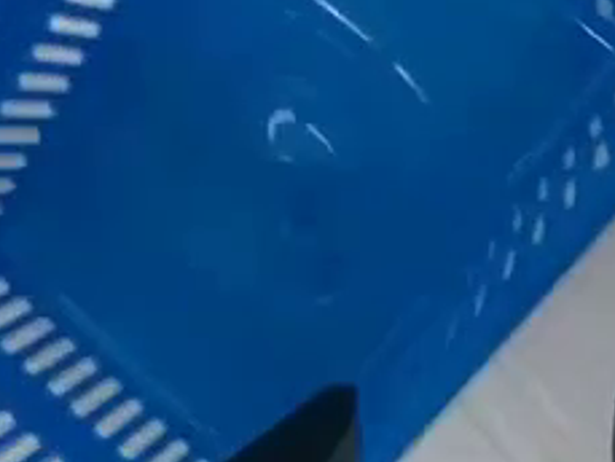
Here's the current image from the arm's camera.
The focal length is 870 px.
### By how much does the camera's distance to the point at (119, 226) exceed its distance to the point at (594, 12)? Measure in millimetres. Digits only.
57

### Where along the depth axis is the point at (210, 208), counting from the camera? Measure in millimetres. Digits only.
202

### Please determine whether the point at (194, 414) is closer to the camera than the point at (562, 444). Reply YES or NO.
NO

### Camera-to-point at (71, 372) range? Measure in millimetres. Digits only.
208

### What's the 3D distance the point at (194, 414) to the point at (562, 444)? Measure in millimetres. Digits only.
89

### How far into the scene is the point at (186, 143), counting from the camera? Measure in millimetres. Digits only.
201

